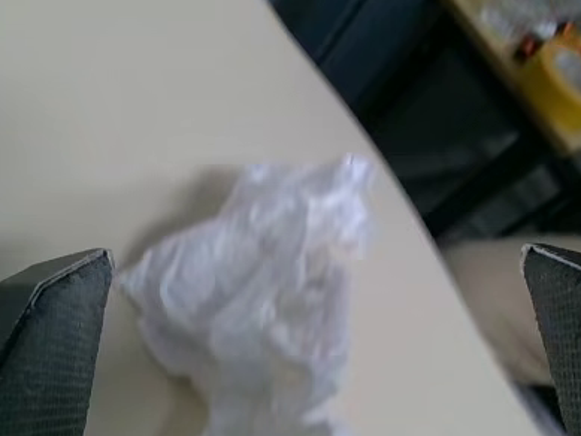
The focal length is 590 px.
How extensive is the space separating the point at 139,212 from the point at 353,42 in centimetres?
80.0

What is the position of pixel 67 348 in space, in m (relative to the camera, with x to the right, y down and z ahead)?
(-0.031, 0.018, 0.079)

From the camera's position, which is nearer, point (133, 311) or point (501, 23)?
point (133, 311)

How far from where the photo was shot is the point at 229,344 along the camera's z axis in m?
0.138

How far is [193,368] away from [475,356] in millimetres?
116

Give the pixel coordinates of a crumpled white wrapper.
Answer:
(250, 311)

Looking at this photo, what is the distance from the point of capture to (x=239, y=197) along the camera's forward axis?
176mm

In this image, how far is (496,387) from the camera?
20.8cm

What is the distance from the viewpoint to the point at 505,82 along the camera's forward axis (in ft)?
2.791

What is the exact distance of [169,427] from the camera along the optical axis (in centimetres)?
13.1

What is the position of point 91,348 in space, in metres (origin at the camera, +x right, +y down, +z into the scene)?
(-0.031, 0.020, 0.090)

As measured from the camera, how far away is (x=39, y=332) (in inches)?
2.75

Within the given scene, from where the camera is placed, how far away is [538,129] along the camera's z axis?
0.838 meters

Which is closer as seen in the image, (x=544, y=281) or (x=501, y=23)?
(x=544, y=281)

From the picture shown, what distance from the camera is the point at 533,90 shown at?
834 millimetres

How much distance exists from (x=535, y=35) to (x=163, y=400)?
2.941 ft

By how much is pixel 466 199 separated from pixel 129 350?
803 mm

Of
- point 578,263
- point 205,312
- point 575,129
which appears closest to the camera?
point 578,263
